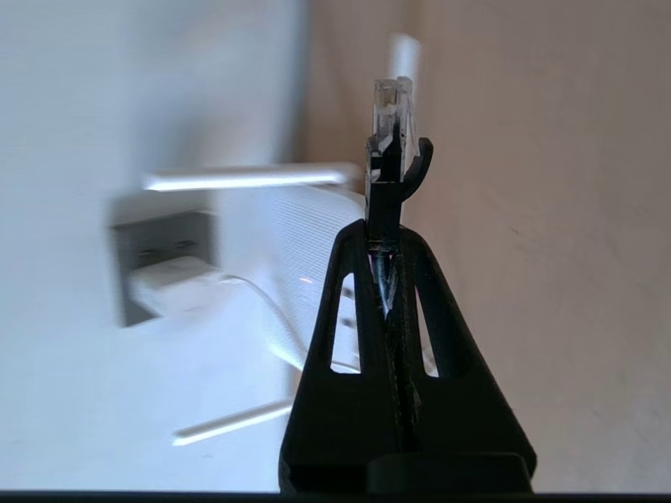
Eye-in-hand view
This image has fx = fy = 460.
[request] How far is the point at (460, 31) from me, looking through this camera?
[reply] Roughly 0.379 m
[request] From the viewpoint of this shot, is the point at (611, 300) under 0.1 m away? (yes/no)
[reply] No
[request] I need to know: is the point at (337, 141) nearer the camera than the point at (507, 37) is? (yes/no)
[reply] No
[request] i need the depth for the point at (138, 180)
[reply] Roughly 0.389 m
[request] What's the distance to the point at (546, 480) from the camera position?
[reply] Roughly 0.377 m
[request] how far away is the point at (551, 469) from the camera in this shot
[reply] Roughly 0.372 m
